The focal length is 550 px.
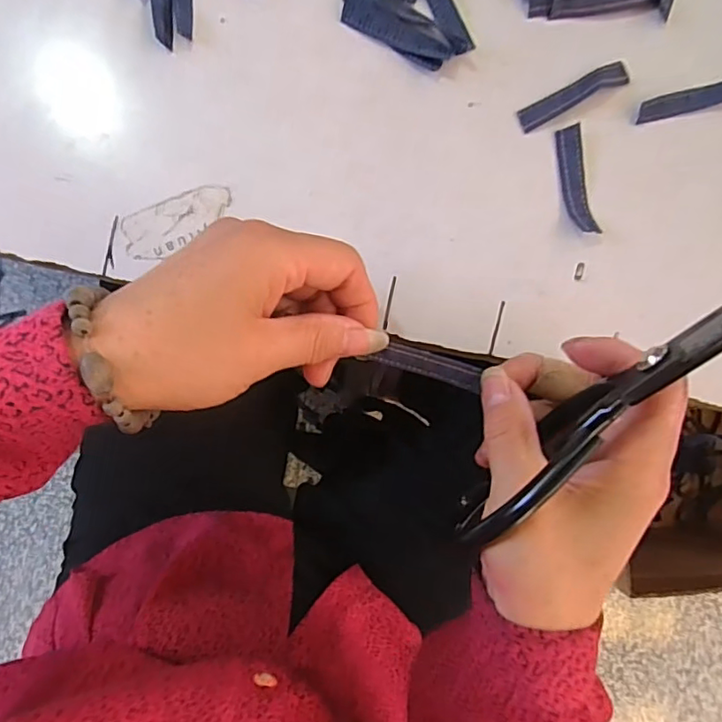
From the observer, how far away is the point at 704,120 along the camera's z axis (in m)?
0.303

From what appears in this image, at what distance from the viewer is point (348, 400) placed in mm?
1048

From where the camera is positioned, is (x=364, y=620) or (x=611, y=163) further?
(x=364, y=620)

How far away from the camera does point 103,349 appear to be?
0.188 metres

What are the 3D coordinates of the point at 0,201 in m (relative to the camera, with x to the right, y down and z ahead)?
(-0.184, -0.080, 0.275)

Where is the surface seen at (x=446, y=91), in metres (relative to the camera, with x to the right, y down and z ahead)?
(0.040, -0.131, 0.295)

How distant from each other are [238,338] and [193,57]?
0.163 m

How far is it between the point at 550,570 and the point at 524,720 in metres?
0.069

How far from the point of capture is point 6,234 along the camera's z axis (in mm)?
276

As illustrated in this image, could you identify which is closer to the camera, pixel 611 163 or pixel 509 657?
pixel 509 657

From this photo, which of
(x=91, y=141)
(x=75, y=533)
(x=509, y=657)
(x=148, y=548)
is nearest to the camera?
(x=509, y=657)

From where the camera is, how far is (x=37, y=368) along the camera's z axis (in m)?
0.182

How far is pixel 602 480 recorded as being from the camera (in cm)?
22.5

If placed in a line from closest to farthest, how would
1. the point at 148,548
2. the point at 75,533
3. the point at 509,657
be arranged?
the point at 509,657 < the point at 148,548 < the point at 75,533

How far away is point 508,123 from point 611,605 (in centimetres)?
109.9

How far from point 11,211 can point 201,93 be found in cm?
11.3

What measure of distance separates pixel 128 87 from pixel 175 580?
0.318 metres

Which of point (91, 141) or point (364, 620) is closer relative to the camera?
point (91, 141)

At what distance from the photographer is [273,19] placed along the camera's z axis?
0.287 m

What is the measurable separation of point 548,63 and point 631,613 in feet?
3.706

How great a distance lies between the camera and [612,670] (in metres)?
1.088

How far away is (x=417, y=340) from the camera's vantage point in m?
0.293

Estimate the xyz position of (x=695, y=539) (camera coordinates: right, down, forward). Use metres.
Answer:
(0.662, 0.362, 1.139)
